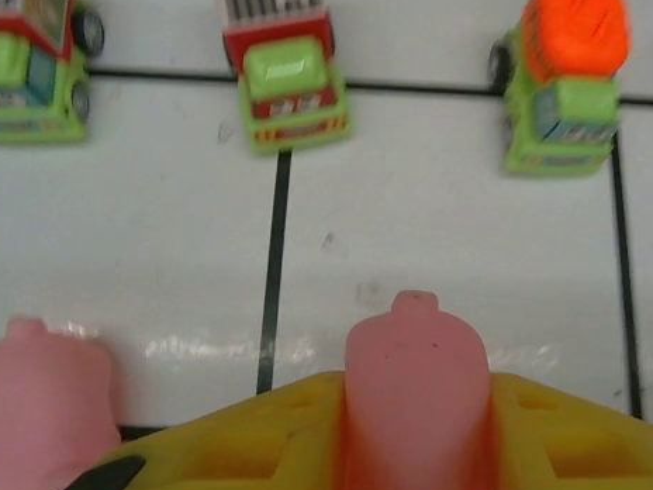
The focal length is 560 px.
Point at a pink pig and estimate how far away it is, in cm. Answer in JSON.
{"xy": [415, 349], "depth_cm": 8.5}
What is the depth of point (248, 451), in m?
0.072
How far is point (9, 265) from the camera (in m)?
0.149
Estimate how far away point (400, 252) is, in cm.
15.8
